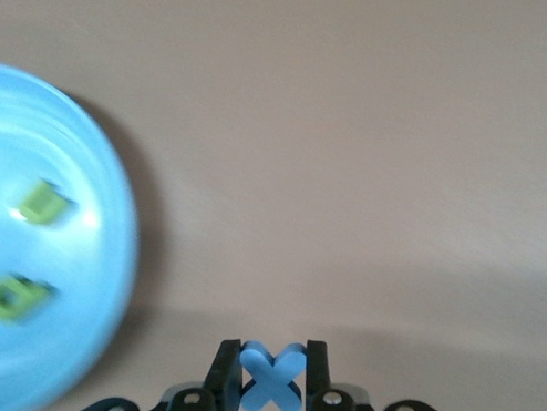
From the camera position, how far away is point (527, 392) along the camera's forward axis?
22.7cm

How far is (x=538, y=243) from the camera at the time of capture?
0.234m

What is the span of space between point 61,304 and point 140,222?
64 millimetres

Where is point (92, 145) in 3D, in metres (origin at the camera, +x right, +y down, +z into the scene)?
(-0.100, -0.033, 0.245)

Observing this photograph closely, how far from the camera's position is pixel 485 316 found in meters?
0.234

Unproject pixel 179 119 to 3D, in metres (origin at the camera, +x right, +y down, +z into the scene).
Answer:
(-0.055, -0.051, 0.262)

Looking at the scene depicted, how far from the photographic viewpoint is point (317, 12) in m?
0.261

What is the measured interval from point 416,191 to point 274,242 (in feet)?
0.288

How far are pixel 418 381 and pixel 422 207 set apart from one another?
0.324 feet

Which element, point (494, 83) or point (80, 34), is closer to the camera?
point (494, 83)

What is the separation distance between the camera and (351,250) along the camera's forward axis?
24.5 centimetres

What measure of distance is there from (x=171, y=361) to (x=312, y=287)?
0.303 feet

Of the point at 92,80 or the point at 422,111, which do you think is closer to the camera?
the point at 422,111

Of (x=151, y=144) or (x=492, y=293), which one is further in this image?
(x=151, y=144)

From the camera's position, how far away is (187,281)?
25.1 cm

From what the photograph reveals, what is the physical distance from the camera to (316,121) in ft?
0.833

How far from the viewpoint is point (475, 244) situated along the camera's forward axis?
9.37 inches

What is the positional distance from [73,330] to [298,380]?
133mm

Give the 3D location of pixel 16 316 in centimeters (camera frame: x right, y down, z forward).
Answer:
(-14.7, 6.3, 25.0)

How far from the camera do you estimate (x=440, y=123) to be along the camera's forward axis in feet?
0.809

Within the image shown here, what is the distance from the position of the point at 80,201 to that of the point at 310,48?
16.2 cm
